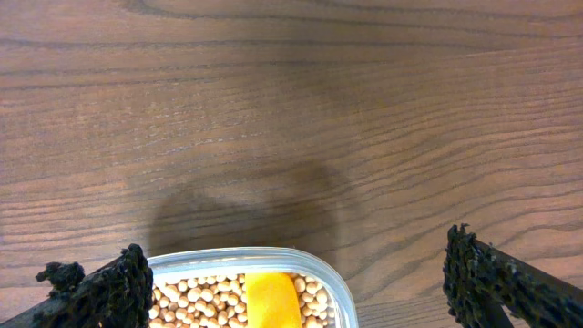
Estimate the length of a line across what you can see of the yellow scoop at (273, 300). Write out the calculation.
Actual size ≈ 2.9 cm
Edges: (248, 300), (297, 300)
Size in pixels = 297 − 248 = 49 px
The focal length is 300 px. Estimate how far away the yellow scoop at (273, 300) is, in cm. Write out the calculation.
Distance = focal length × actual size / size in pixels = 300 × 2.9 / 49 = 17.8 cm
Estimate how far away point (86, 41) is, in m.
0.23
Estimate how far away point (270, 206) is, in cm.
23.4
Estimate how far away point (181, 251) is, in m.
0.23
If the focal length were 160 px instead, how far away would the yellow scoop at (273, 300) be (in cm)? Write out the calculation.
Distance = focal length × actual size / size in pixels = 160 × 2.9 / 49 = 9.5 cm
